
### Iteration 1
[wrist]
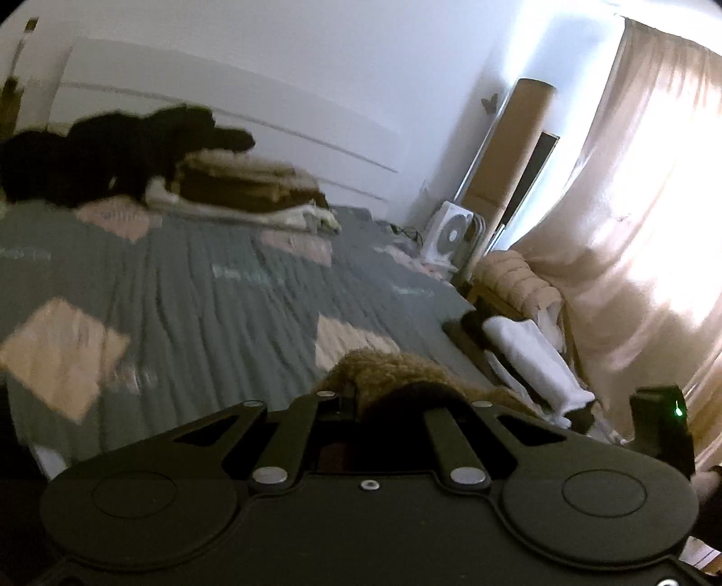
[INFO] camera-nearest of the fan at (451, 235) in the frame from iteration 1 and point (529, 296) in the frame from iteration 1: point (529, 296) in the frame from iteration 1
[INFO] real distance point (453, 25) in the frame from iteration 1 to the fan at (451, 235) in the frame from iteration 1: 125 centimeters

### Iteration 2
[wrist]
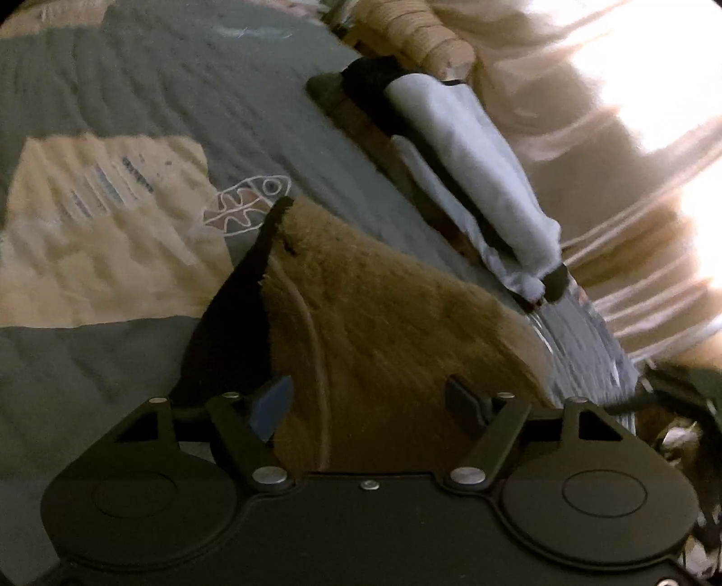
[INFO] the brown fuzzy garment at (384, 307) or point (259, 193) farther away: point (259, 193)

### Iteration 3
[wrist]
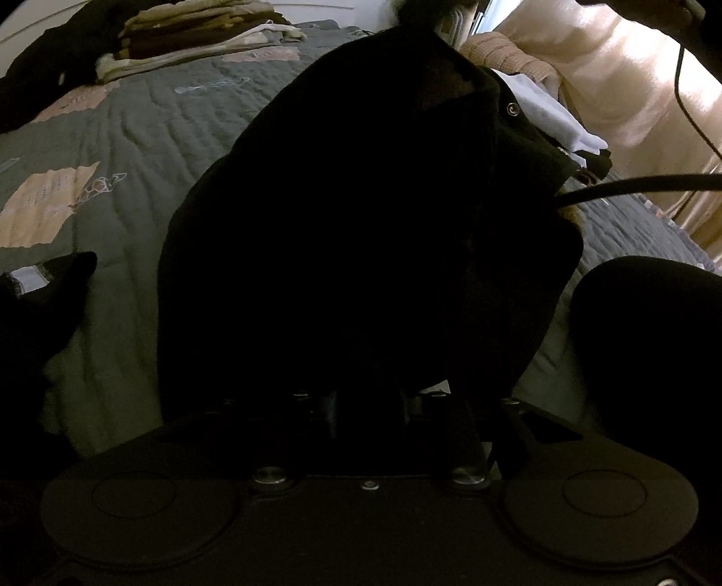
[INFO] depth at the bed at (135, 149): 37 centimeters

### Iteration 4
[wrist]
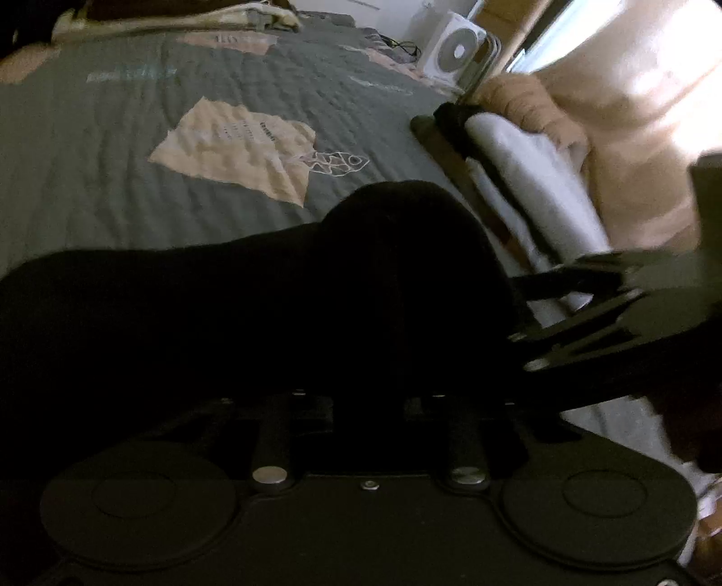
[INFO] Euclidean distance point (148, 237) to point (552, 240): 46 centimeters
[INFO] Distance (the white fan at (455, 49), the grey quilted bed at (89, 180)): 150 centimeters
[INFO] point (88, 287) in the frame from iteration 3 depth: 22 centimeters
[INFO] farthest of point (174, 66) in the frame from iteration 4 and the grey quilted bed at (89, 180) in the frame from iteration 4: point (174, 66) in the frame from iteration 4
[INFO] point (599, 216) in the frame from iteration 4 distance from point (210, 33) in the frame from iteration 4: 147 centimeters
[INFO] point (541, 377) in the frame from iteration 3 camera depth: 26 centimeters
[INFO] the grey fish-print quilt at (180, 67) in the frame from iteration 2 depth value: 27 centimeters
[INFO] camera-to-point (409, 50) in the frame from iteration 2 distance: 85 centimeters
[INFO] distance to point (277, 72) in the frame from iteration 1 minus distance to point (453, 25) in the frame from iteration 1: -24 centimeters
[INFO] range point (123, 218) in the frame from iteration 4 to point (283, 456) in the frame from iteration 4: 28 centimeters
